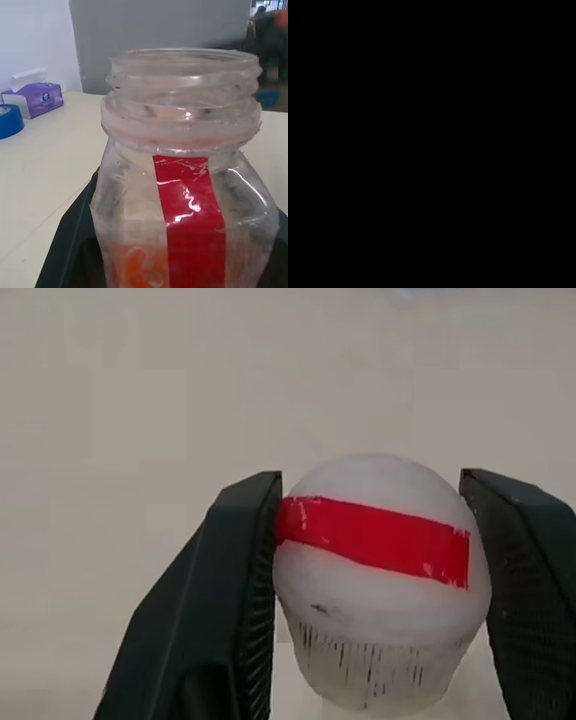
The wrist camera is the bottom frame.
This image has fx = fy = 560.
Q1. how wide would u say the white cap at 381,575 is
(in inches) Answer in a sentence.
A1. From the image, the width of the white cap at 381,575 is estimated at 1.2in.

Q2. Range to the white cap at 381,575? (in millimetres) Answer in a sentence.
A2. The range from the camera to the white cap at 381,575 is 74mm.

